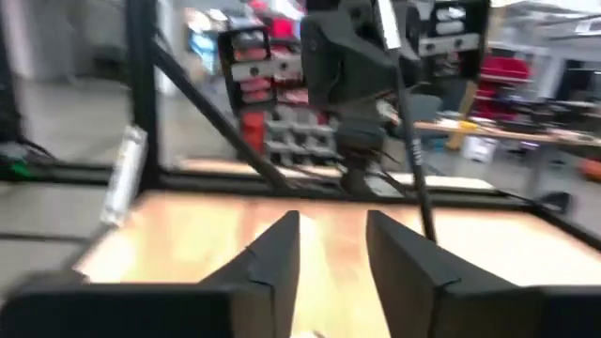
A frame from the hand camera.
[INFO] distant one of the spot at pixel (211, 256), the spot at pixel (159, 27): spot at pixel (159, 27)
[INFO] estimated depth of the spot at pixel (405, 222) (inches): 20
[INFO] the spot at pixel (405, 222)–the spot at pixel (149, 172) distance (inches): 17
